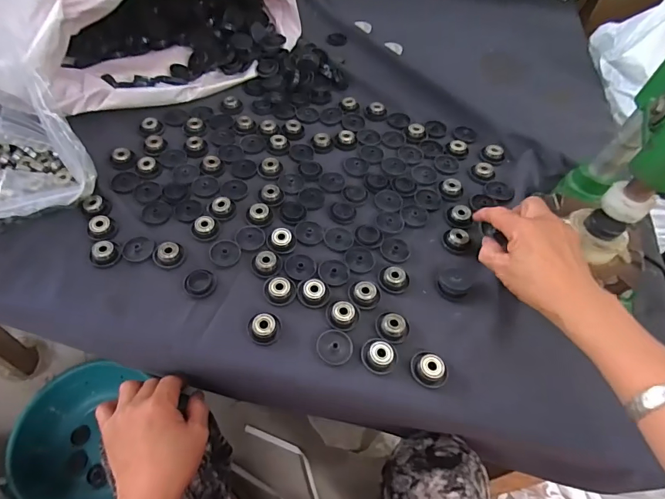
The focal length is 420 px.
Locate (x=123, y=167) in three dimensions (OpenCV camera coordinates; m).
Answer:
(-0.269, -0.105, 0.510)

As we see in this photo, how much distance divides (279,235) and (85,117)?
0.314 m

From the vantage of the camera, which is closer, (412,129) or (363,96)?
(412,129)

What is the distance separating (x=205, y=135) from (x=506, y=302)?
1.395 feet

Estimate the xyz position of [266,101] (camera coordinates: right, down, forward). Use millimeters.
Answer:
(-101, -222, 616)

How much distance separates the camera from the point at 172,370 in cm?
42.0

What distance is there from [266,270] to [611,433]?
351 millimetres

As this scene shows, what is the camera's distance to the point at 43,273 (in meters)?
0.412

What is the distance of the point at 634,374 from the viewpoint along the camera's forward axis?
1.095 feet

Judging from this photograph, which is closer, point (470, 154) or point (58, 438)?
point (470, 154)

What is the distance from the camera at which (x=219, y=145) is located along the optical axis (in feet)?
1.812

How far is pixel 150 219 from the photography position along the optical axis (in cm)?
46.3

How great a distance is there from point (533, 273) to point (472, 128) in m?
0.300

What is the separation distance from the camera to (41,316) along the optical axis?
0.390m

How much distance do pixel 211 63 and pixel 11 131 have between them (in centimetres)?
29.5

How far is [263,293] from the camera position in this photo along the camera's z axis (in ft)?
1.392

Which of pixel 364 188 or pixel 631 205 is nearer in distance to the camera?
pixel 631 205

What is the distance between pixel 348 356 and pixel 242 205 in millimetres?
216

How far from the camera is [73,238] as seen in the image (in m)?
0.436

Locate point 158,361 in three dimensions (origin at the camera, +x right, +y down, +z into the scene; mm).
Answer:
(-182, 117, 416)

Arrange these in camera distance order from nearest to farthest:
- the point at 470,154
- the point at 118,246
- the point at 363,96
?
the point at 118,246, the point at 470,154, the point at 363,96

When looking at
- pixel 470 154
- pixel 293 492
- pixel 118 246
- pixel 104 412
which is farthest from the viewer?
pixel 293 492

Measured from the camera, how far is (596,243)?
0.452 meters
